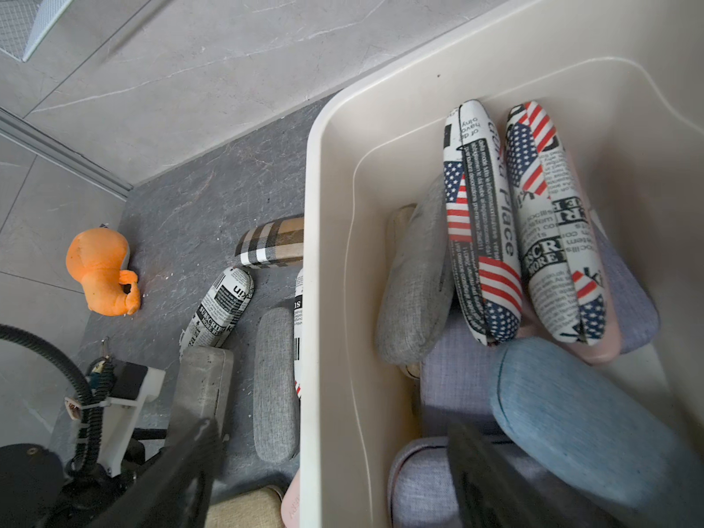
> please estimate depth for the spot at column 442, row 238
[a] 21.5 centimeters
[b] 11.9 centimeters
a
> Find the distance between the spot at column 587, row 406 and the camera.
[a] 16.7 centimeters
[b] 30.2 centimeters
a
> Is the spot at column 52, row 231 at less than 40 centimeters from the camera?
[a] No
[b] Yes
a
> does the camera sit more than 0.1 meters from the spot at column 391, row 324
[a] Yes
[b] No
a
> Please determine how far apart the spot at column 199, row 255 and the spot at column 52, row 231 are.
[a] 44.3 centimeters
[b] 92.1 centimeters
a
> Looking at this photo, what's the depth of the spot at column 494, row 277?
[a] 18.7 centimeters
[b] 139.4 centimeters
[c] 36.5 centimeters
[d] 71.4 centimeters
a
